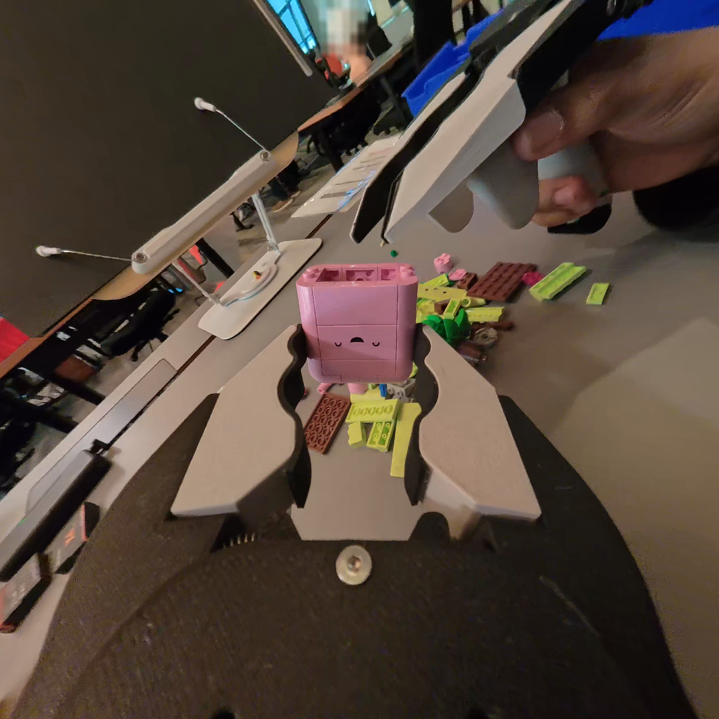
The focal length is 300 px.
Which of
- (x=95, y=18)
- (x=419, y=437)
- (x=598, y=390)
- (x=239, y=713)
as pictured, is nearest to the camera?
(x=239, y=713)

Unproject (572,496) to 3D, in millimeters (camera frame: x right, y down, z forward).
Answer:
(46, 30, 65)

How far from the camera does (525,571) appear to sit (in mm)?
53

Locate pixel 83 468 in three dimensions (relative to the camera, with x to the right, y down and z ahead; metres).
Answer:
(-0.322, 0.127, 0.351)

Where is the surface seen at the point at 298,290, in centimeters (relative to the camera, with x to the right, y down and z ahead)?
(-2.3, -2.7, 11.6)

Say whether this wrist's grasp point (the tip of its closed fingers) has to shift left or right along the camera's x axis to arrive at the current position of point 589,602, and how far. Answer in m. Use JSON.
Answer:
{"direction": "right", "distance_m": 0.038}

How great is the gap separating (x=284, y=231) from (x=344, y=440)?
55.2 cm

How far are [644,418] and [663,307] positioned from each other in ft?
0.244

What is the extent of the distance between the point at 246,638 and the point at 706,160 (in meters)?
0.267

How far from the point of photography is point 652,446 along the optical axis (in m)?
0.138

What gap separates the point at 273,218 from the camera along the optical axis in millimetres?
3784

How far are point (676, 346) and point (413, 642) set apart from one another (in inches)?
7.93

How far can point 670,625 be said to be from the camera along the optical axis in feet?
0.346

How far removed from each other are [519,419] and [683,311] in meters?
0.163

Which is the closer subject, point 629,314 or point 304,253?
point 629,314

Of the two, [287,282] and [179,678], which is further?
[287,282]

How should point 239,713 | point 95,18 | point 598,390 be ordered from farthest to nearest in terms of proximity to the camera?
point 95,18
point 598,390
point 239,713

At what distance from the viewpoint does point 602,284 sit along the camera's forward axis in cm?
19.6

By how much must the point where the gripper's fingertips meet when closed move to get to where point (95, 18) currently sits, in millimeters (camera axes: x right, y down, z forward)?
(-275, -340, 161)

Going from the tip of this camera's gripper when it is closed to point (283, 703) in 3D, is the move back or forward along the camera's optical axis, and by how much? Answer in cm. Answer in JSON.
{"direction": "back", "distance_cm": 11.5}

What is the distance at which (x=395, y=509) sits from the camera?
0.175 metres

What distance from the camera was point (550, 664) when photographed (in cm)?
4.0

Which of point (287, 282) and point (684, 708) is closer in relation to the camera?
point (684, 708)

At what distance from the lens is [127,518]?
0.060 m

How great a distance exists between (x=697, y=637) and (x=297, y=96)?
552mm

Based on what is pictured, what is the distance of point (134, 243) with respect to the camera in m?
0.339

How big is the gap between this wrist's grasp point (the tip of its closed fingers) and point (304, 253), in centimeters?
38.4
